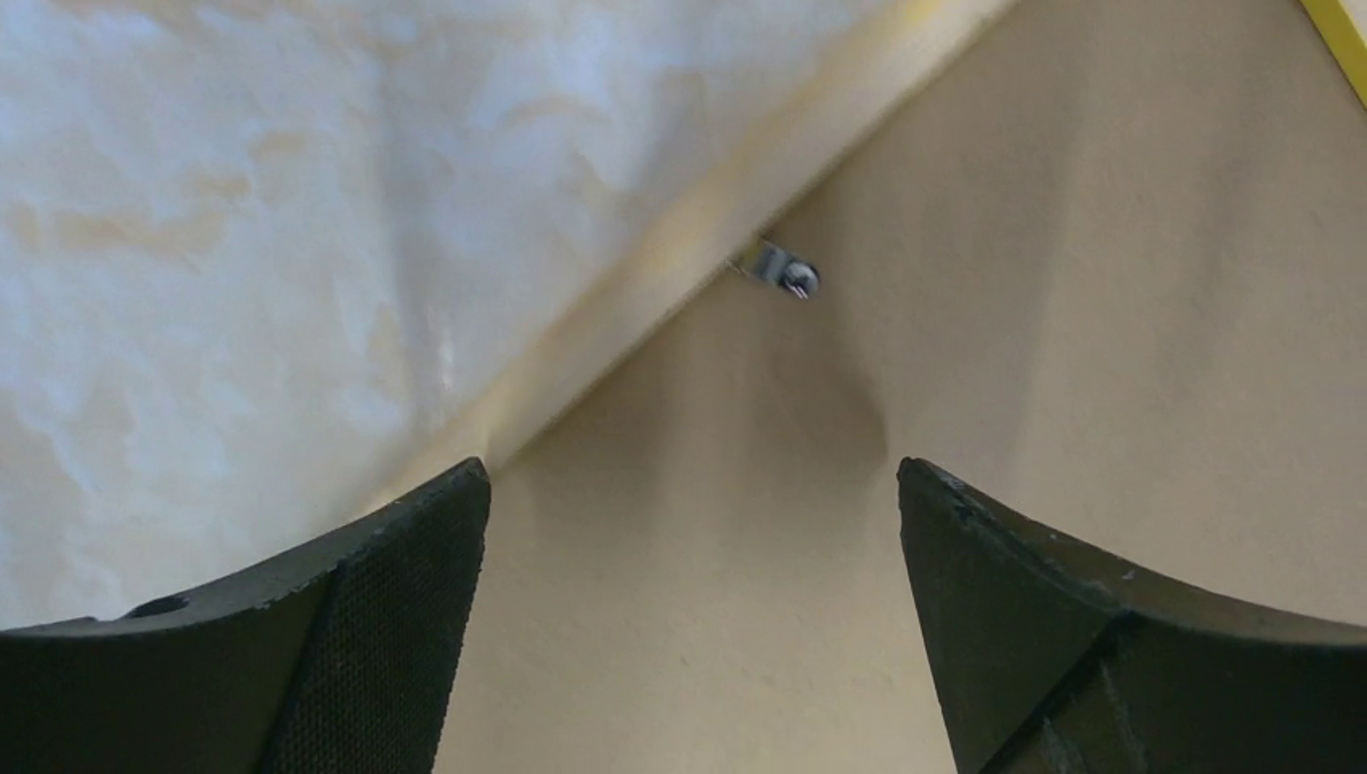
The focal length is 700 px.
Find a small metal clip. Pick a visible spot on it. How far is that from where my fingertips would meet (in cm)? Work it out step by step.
Where the fingertips would meet: pixel (695, 477), depth ≈ 14.9 cm
Small metal clip: pixel (761, 262), depth ≈ 15.3 cm
Ahead = object depth - fingertip depth = 15.3 - 14.9 = 0.4 cm
Right of the fingertips ≈ 1.5 cm
Down from the fingertips ≈ -4.7 cm
Distance = √(ahead² + right² + down²) = √(0.4² + 1.5² + (-4.7)²) = 4.9 cm
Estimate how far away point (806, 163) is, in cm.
14.9
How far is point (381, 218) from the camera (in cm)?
15.4
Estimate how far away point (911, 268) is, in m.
0.155
